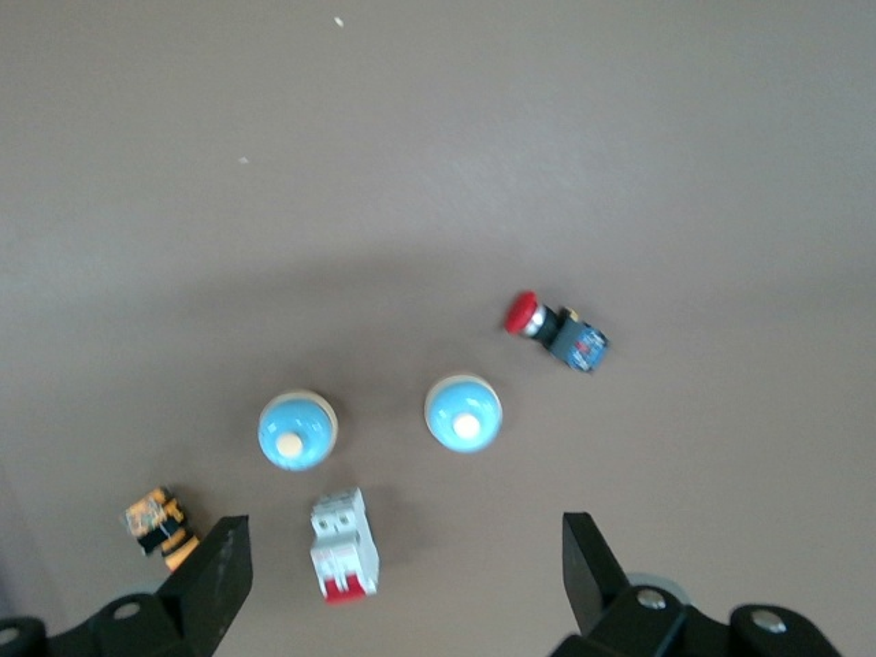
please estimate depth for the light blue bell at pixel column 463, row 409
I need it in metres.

Approximately 0.418 metres.

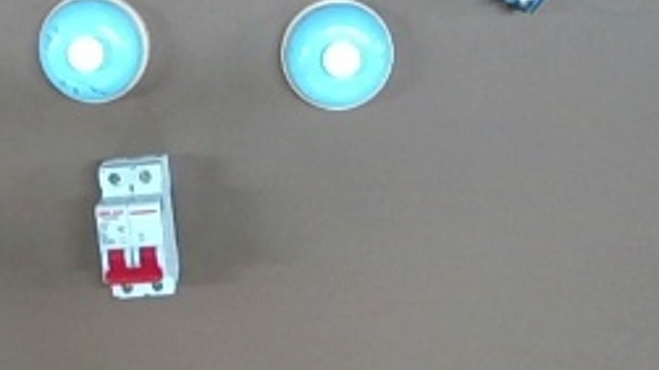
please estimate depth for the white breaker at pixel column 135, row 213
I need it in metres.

Approximately 0.554 metres.

